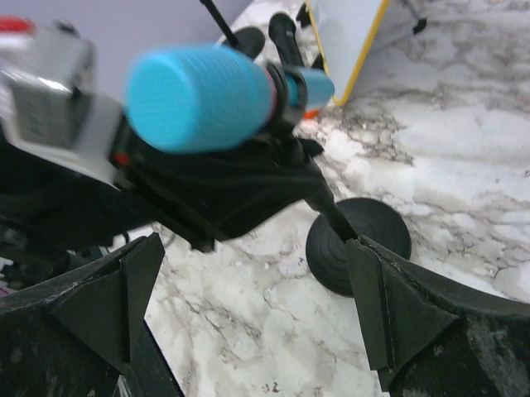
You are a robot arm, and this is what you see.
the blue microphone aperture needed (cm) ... 4.0
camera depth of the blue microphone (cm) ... 11.0
